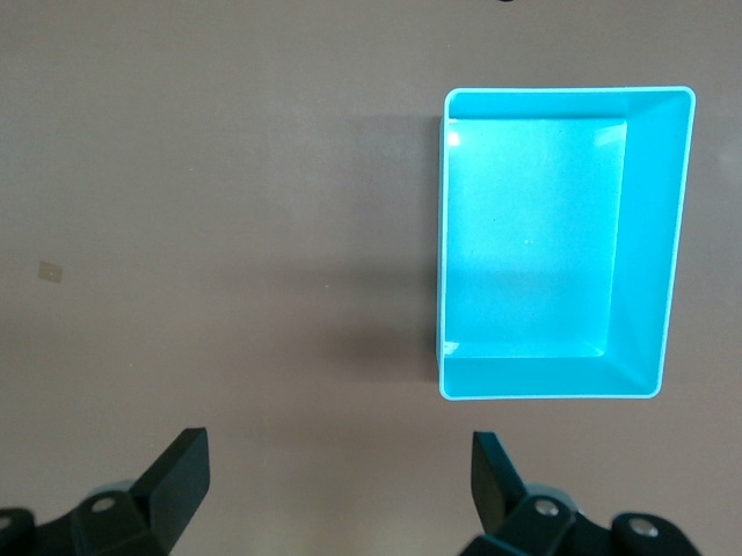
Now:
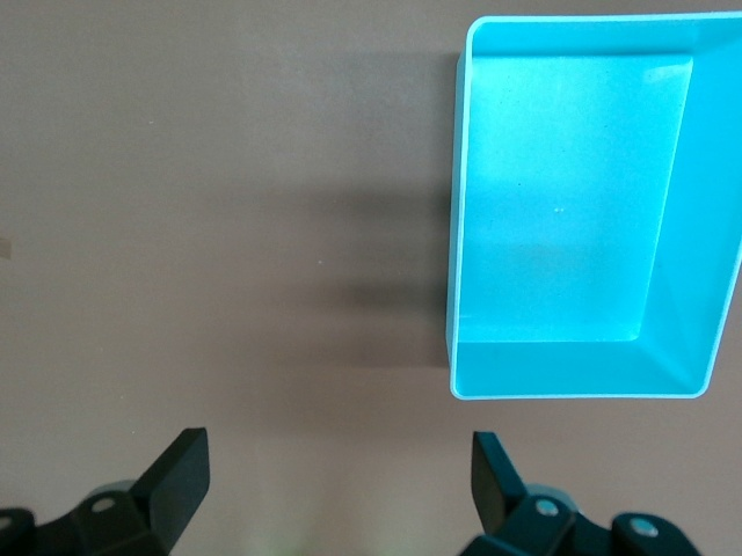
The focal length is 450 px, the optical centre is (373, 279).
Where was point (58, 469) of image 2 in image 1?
[78, 482]
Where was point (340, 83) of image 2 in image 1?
[346, 139]
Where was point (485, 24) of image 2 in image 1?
[458, 94]
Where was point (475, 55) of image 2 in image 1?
[452, 117]
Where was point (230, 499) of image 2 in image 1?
[237, 513]
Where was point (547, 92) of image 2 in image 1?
[513, 146]
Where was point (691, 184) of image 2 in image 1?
[634, 219]
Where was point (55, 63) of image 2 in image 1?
[117, 123]
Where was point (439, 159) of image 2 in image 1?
[427, 199]
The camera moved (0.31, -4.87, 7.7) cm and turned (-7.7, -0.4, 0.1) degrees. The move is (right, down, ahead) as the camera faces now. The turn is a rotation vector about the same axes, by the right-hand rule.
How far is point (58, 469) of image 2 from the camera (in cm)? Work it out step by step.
Same point in image 1: (78, 482)
Lens distortion: small
With the camera's turn undone = (78, 482) rotated by (7.7, 0.4, -0.1) degrees = (97, 413)
Parallax in y = 413 - 469 = -56 px
Pixels from centre = 413 - 279 = 134 px
Depth = (focal length × move down - pixels from centre × move ahead) / parallax = (450 × (-4.87) - 134 × 7.7) / (-56) = (-2191.5 - 1031.8) / (-56) = -3223.3 / (-56) = 57.6 cm
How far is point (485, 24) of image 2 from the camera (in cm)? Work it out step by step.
Same point in image 1: (458, 94)
Lens distortion: small
With the camera's turn undone = (458, 94) rotated by (7.7, 0.4, -0.1) degrees = (467, 18)
Parallax in x = 467 - 485 = -18 px
Pixels from centre = 467 - 373 = 94 px
Depth = (focal length × move right - pixels from centre × move ahead) / parallax = (450 × 0.31 - 94 × 7.7) / (-18) = (139.5 - 723.8) / (-18) = -584.3 / (-18) = 32.5 cm
